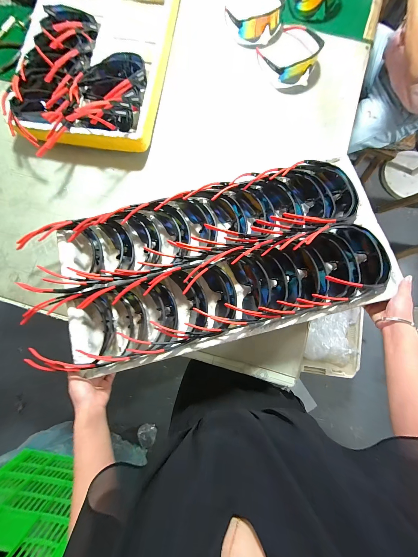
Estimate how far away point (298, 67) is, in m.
0.548
